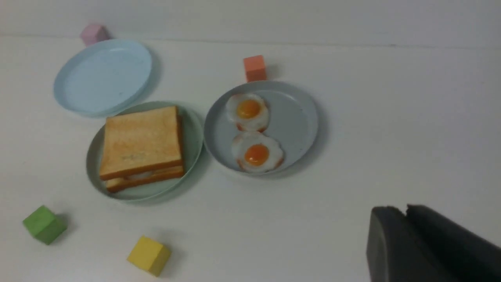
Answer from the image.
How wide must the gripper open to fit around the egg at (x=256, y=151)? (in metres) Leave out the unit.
0.082

